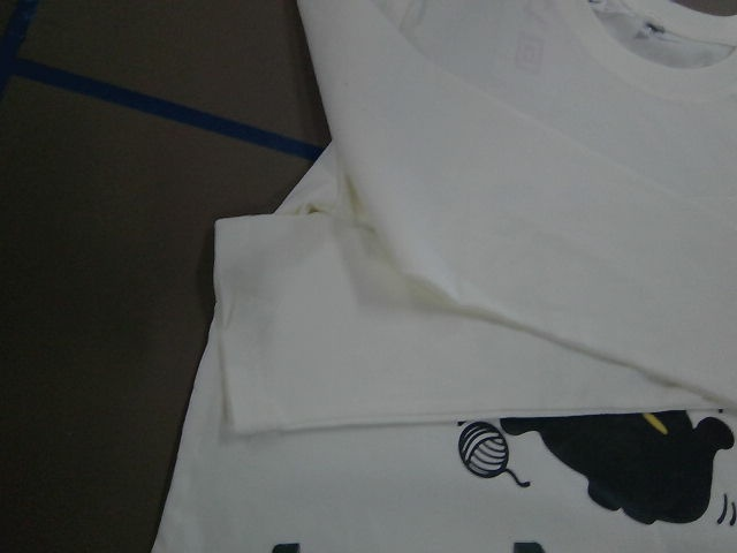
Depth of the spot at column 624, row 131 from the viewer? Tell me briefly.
Close to 37.1 centimeters.

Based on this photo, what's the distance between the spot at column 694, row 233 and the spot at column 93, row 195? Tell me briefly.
About 38.0 centimeters.

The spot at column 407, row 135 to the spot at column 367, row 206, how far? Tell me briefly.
Around 5.4 centimeters.

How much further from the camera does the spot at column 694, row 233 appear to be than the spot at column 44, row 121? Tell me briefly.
Around 9.9 centimeters deeper.

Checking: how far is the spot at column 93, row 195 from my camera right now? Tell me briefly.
Around 27.3 centimeters.

